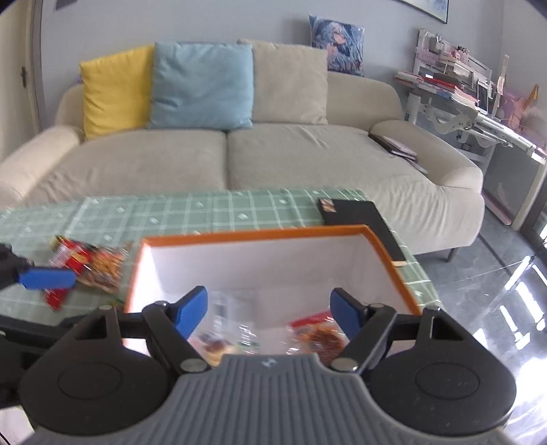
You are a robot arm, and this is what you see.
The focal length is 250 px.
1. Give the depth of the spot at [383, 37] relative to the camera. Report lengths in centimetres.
111.4 cm
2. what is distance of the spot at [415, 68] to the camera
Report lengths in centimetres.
124.0 cm
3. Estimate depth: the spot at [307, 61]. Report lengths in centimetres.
98.1 cm
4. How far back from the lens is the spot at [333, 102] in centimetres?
114.1 cm
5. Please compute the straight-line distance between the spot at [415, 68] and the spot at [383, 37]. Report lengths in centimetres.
31.9 cm
